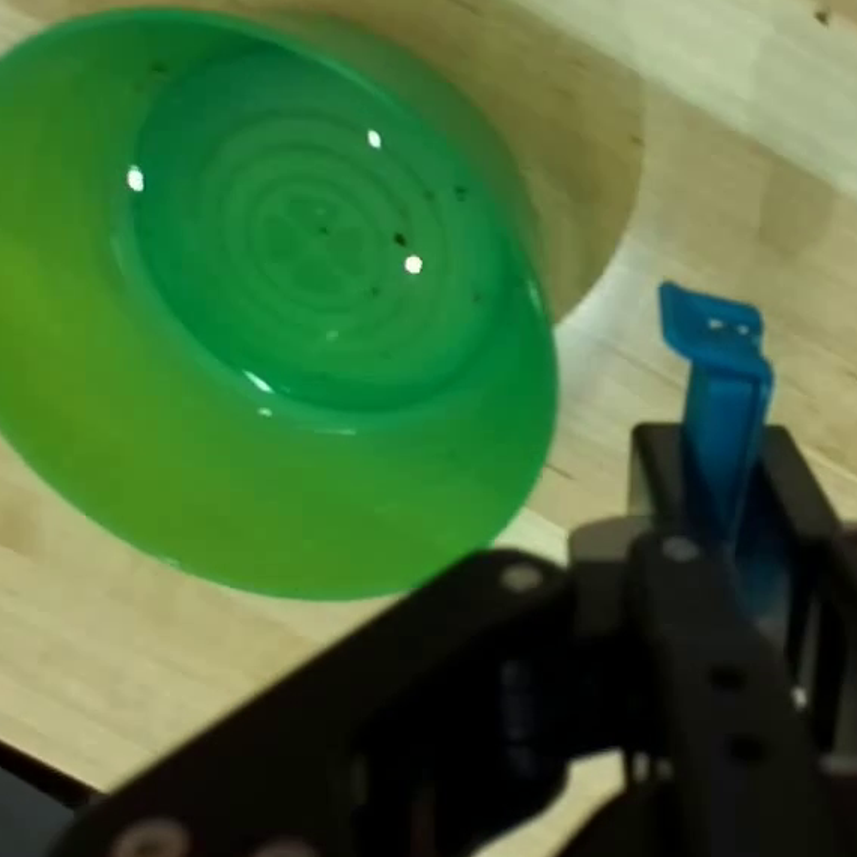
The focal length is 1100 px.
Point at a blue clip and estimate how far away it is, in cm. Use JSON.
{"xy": [708, 325], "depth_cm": 16.4}
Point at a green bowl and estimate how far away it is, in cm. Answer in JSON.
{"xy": [227, 223], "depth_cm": 24.3}
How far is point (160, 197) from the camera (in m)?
0.24
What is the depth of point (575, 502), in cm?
26.7
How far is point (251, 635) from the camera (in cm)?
32.1
